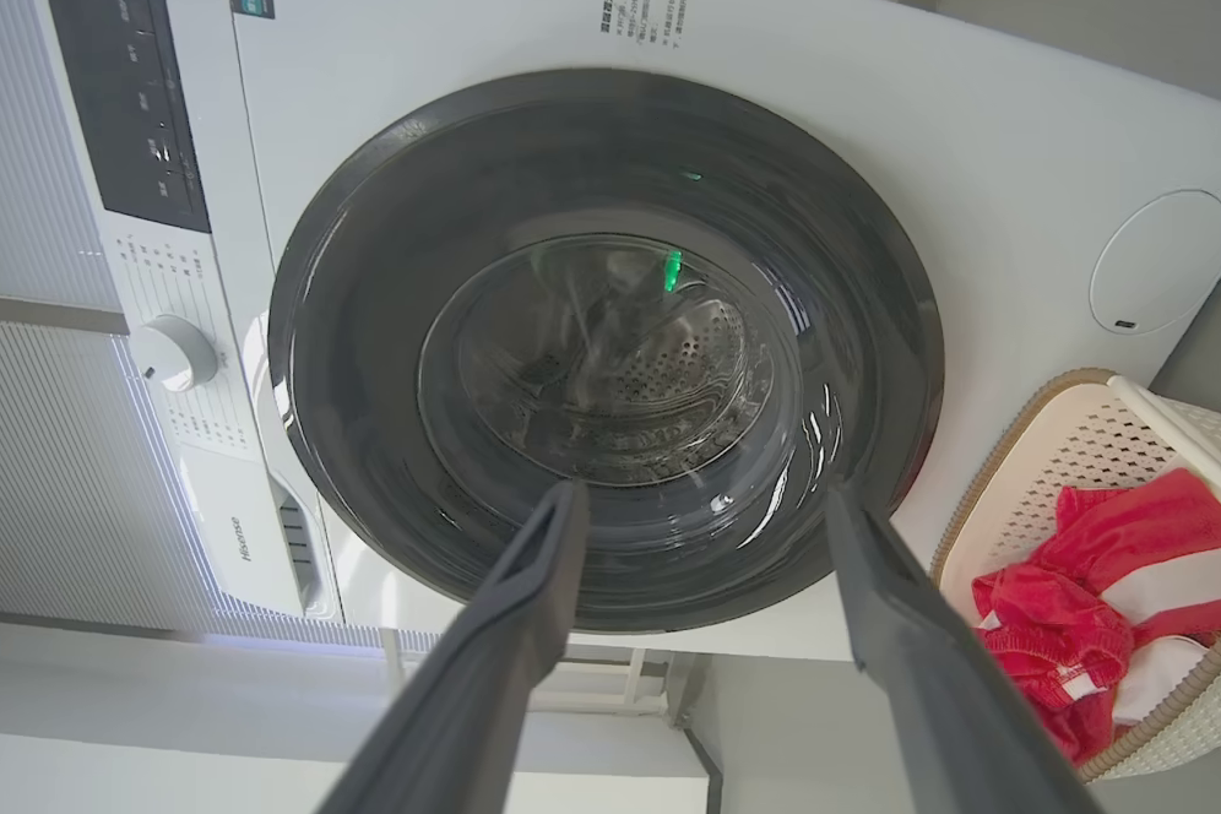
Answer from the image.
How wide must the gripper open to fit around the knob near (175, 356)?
2.1 inches, roughly.

